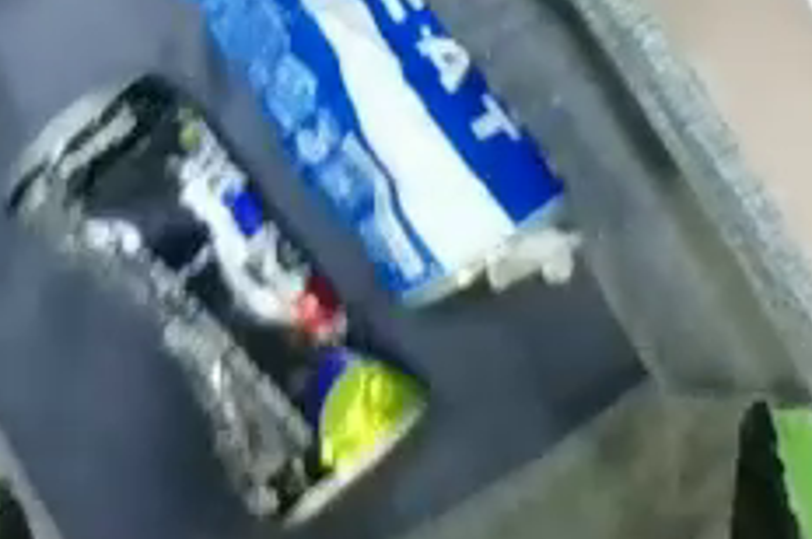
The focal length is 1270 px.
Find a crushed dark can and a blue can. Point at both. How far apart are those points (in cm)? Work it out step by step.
Crushed dark can: at (134, 190), depth ~ 29.8 cm
Blue can: at (400, 138), depth ~ 28.6 cm
Difference in the image plane ~ 6.3 cm
Depth difference = 29.8 - 28.6 = 1.2 cm
Total distance = sqrt(difference in the image plane**2 + depth difference**2) = sqrt(6.3**2 + 1.2**2) = 6.4 cm
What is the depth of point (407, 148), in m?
0.285
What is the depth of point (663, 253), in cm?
31.9
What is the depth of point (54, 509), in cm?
32.9
